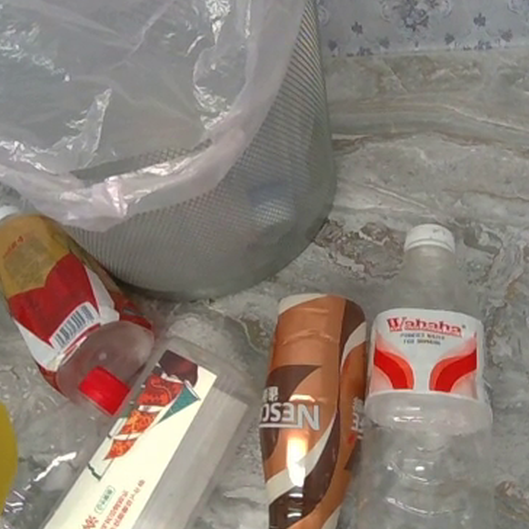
Input: If you number the objects in this photo along a horizontal line so that the red-and-white labelled bottle located at 426,368 gets a larger number than the brown-labelled bottle located at 311,419, do you start counting from the right or left?
Output: left
Input: Which of the brown-labelled bottle located at 311,419 or the white-labelled bottle located at 147,455 would a right-to-left scan of the image pass over first?
Output: the brown-labelled bottle
Input: If every pixel's y is replaced by the image height minus y, which side of the red-and-white labelled bottle located at 426,368 does the red-and-yellow labelled bottle located at 53,295 land on, left or right?
Output: left
